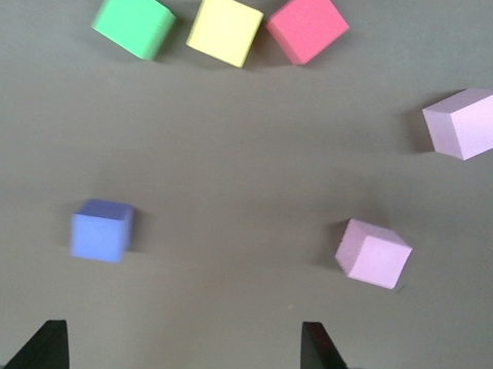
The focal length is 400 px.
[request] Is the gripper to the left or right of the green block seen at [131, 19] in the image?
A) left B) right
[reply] B
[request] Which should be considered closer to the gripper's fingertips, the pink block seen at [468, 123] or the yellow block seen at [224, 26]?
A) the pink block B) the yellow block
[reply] B
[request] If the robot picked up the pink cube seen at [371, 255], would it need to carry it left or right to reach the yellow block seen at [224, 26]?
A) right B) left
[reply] B
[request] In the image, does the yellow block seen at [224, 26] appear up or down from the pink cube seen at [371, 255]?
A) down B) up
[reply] B
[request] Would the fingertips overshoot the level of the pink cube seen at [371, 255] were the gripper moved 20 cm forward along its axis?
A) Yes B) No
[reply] B
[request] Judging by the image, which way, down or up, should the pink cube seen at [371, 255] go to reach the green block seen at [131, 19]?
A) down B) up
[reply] B
